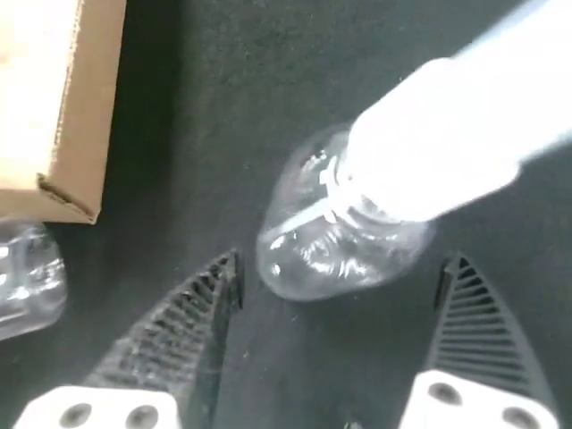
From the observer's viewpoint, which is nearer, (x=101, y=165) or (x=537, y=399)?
(x=537, y=399)

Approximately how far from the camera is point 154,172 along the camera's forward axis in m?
0.18

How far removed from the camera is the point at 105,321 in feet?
0.53

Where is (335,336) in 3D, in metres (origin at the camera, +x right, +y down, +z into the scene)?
(0.023, 0.053, 0.171)

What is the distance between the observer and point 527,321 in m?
0.17

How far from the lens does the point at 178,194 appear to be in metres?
0.18

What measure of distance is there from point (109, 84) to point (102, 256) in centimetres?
7.3

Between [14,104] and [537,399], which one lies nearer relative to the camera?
[537,399]

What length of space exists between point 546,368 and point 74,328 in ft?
0.64

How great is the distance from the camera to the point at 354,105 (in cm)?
19.3

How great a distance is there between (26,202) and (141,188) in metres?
0.05

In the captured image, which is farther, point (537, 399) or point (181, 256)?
point (181, 256)

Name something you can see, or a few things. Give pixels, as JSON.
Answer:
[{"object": "fitted bottle", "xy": [344, 242]}]

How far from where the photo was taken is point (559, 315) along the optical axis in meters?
0.18

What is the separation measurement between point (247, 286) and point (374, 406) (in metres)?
0.07

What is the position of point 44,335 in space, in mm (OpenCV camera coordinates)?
(-93, 49, 160)

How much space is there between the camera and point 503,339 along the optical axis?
88 mm

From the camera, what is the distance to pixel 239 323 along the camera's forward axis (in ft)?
0.56
